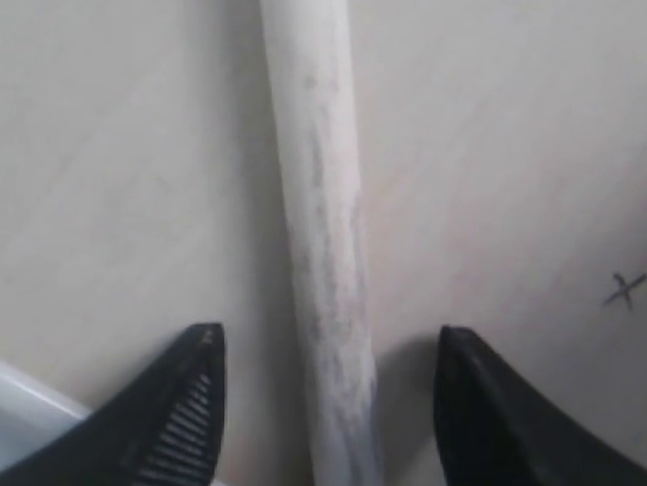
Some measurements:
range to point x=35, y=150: 108 mm
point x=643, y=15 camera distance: 105 mm
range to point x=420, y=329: 123 mm
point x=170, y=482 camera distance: 87 mm
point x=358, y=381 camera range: 119 mm
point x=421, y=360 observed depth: 126 mm
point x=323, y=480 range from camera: 126 mm
